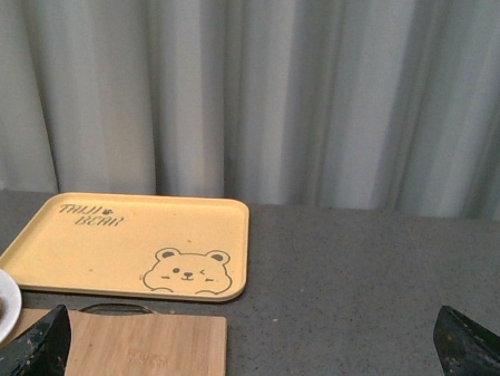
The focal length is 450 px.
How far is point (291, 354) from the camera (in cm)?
43.7
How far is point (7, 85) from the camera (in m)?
0.631
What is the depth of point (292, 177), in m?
0.698
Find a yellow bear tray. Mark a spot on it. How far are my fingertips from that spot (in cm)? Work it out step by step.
Where the fingertips would meet: pixel (241, 317), depth ≈ 10.0 cm
Yellow bear tray: pixel (106, 244), depth ≈ 60.7 cm
Forward = object depth − fingertip depth = 60.7 − 10.0 = 50.7 cm
Right of the fingertips ≈ -14.5 cm
Down from the fingertips ≈ 1.5 cm
Distance = √(forward² + right² + down²) = √(50.7² + (-14.5)² + 1.5²) = 52.8 cm
